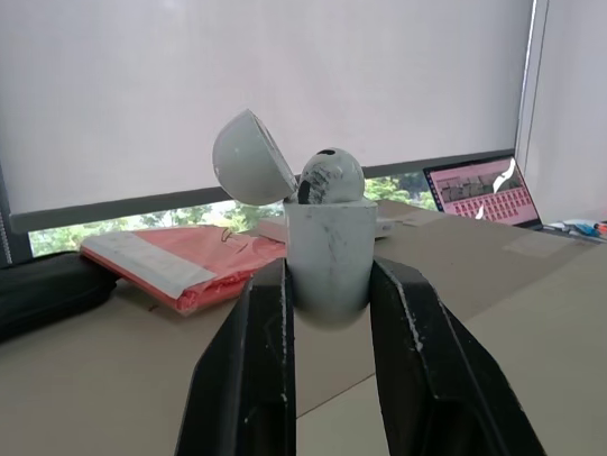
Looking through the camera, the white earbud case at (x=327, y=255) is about 0.091 m away.
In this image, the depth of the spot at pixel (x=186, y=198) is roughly 0.736 m.
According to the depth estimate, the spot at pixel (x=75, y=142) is 0.646 m from the camera.
